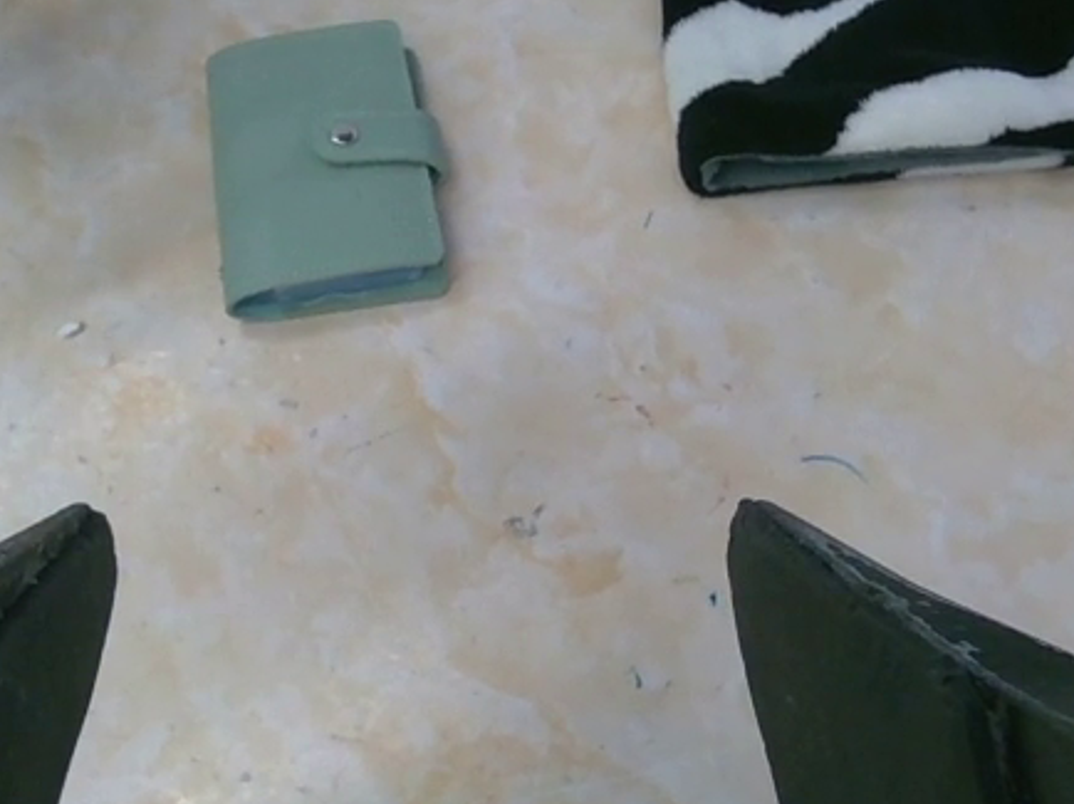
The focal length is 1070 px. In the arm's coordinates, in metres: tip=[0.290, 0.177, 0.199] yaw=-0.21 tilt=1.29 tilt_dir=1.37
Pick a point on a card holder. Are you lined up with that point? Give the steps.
Card holder: at (320, 127)
Going straight down, the gripper lands at: (458, 704)
Gap right in the picture ≈ -0.047 m
Gap up in the picture ≈ 0.191 m
Picture right, in the arm's axes = (cos(yaw), sin(yaw)) = (cos(-0.21), sin(-0.21)) = (0.978, -0.208)
Picture up, in the arm's axes = (-sin(yaw), cos(yaw)) = (0.208, 0.978)
Move = gap right × picture right + gap up × picture up = -0.047 × (0.978, -0.208) + 0.191 × (0.208, 0.978) = (-0.006, 0.197) m
New position = tip + move = (0.290, 0.177) + (-0.006, 0.197) = (0.284, 0.374) m
Length of the move = √((-0.006)² + 0.197²) = 0.197 m
Lined up (within 0.02 m)? 0.197 ≥ 0.02, so no
